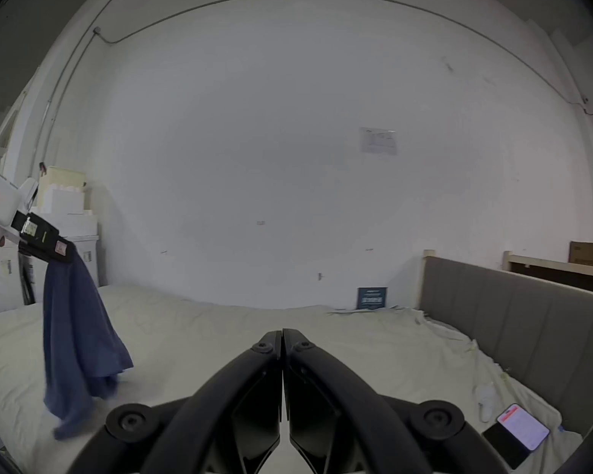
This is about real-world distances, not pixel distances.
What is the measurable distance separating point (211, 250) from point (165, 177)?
1.908 ft

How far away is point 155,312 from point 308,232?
904 millimetres

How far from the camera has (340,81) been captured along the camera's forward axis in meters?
1.14

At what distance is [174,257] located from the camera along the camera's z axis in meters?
1.21

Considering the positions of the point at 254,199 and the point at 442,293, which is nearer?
the point at 442,293

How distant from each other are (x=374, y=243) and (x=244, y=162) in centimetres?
87.2

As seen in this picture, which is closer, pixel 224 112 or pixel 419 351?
pixel 419 351

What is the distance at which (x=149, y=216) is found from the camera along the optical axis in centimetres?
121.4

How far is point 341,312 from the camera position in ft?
3.51

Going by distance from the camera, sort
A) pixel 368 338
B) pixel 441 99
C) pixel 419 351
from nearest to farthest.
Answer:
1. pixel 419 351
2. pixel 368 338
3. pixel 441 99

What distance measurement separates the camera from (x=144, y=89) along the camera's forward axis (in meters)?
1.19

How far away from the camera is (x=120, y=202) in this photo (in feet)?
4.02

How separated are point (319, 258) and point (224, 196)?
648mm

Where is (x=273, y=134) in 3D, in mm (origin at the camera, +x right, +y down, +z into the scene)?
(-127, -601, 1168)

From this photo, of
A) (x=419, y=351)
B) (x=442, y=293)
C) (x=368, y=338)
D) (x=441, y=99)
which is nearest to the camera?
(x=419, y=351)

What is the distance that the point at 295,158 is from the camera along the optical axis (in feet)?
3.83

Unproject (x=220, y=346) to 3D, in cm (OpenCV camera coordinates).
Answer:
(-26.8, 38.8, 67.1)

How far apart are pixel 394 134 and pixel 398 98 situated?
0.939 ft

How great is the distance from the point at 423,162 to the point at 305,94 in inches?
32.84

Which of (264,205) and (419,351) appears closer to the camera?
(419,351)

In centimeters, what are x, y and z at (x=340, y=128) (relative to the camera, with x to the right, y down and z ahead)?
(26.4, -63.5, 115.3)

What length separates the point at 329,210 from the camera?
117.3 centimetres

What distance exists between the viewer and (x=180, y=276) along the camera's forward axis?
1212 mm
